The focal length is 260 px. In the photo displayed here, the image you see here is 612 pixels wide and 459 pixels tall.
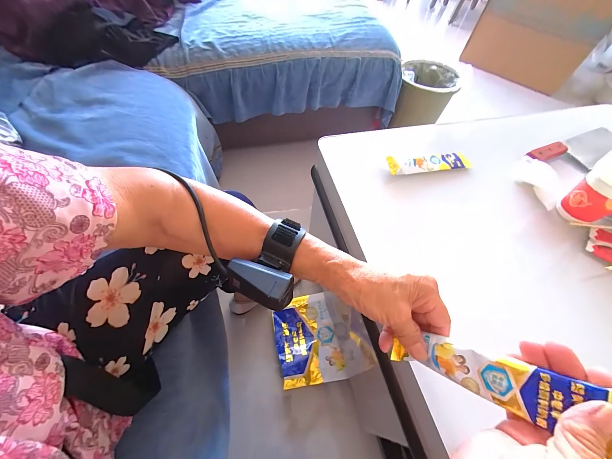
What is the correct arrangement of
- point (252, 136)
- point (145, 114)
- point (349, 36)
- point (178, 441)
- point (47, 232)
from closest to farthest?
1. point (47, 232)
2. point (178, 441)
3. point (145, 114)
4. point (349, 36)
5. point (252, 136)

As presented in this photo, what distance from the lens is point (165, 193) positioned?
0.850 ft

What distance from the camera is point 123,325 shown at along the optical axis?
0.324 m

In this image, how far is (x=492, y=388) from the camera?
21.1 centimetres

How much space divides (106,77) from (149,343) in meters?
0.680

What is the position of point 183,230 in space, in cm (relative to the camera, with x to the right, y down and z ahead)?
(-13.1, 0.1, 27.6)

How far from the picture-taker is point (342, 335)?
2.335ft

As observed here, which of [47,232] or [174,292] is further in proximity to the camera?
[174,292]

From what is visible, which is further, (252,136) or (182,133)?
(252,136)

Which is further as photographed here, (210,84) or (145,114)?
(210,84)

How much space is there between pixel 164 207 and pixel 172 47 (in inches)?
30.38

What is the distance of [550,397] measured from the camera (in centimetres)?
18.6

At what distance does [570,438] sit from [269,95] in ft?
3.191

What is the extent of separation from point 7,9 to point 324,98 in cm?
84.5

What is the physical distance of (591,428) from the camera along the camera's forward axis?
159 mm

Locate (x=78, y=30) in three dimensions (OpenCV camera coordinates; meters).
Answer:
(-0.590, -0.517, 0.671)

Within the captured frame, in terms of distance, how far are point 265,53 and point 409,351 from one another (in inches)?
35.44

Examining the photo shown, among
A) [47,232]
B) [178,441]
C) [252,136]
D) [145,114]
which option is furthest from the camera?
[252,136]

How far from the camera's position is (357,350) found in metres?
0.688

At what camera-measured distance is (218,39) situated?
0.819 m

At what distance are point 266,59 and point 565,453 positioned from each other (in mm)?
989

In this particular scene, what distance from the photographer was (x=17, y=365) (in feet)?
0.626

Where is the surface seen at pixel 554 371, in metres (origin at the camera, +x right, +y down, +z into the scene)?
(0.181, 0.103, 0.188)
